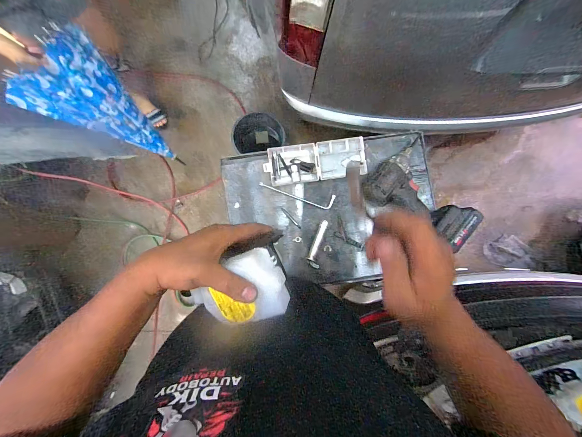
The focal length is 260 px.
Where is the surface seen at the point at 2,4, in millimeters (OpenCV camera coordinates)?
(-836, -622, 752)

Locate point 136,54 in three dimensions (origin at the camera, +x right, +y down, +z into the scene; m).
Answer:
(-0.886, -0.935, 1.481)

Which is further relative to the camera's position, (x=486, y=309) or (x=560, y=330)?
(x=486, y=309)

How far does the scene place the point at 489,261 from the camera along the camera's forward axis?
147.5 centimetres

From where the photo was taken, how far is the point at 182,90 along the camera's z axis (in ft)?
4.988

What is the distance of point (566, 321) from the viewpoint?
95.4 cm

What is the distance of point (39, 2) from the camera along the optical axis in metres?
0.824

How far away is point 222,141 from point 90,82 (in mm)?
724

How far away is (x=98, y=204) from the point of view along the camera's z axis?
1.393m

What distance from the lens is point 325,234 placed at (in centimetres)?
59.9

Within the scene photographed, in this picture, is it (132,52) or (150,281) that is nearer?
(150,281)

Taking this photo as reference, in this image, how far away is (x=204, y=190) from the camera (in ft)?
4.721

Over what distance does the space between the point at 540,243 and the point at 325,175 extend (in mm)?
1615

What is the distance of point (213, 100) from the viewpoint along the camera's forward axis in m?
1.512

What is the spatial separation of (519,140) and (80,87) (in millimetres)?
2113

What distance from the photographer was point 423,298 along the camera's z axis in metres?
0.243

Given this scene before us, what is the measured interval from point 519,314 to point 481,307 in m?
0.137

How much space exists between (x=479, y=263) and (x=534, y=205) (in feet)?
1.462

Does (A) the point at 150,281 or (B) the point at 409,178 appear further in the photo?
(B) the point at 409,178

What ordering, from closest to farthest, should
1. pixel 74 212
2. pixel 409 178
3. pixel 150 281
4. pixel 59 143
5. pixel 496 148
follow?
pixel 150 281 < pixel 409 178 < pixel 59 143 < pixel 74 212 < pixel 496 148

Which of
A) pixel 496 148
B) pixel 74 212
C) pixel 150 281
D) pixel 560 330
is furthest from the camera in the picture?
pixel 496 148

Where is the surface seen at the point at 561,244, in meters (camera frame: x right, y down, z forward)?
(1.466, 0.139, 1.405)

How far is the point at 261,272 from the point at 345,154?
40.0 cm
